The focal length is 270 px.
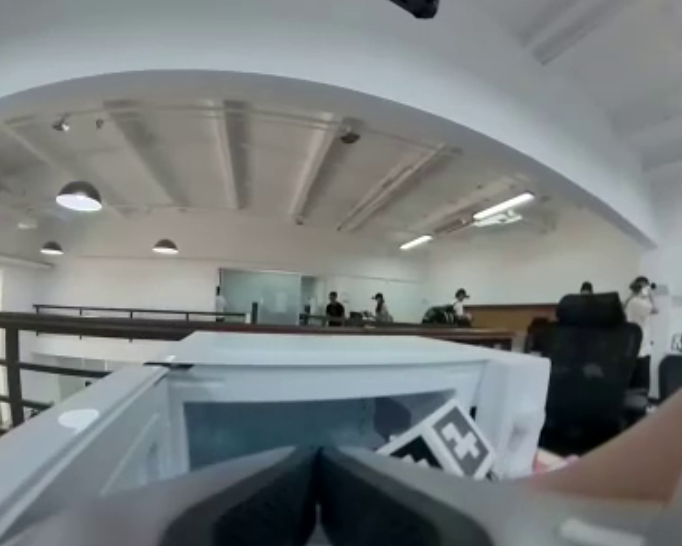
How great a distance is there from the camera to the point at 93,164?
3.536 meters

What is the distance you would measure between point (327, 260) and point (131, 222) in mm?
4398

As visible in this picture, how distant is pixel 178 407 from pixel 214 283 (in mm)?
5684

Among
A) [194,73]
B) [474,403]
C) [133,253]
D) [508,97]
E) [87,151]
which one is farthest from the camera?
[133,253]

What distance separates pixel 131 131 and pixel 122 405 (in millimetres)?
4675

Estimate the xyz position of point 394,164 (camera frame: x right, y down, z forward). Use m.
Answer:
(0.914, -1.844, 4.563)

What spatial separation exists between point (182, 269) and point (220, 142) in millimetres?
2753

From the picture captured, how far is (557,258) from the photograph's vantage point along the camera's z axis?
4061 millimetres

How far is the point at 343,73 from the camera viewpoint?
128.2 cm

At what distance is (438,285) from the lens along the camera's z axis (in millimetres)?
5922

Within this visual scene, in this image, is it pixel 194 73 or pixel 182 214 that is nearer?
pixel 194 73

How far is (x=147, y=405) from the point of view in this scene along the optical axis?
12.9cm

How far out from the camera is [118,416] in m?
0.093

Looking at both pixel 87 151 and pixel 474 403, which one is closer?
pixel 474 403

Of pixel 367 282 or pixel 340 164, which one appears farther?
pixel 367 282

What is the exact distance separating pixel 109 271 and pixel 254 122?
4.230m

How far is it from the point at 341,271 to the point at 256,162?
9.525 feet

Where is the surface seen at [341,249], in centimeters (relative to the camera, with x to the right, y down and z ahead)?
(2.5, -54.2, 628.7)

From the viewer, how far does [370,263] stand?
20.562ft

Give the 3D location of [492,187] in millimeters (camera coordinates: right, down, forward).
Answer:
(2679, -1547, 4595)

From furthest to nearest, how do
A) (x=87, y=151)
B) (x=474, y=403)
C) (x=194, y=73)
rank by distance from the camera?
(x=87, y=151) > (x=194, y=73) > (x=474, y=403)

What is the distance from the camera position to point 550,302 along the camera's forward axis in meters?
3.957

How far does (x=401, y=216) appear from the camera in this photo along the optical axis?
6106 mm
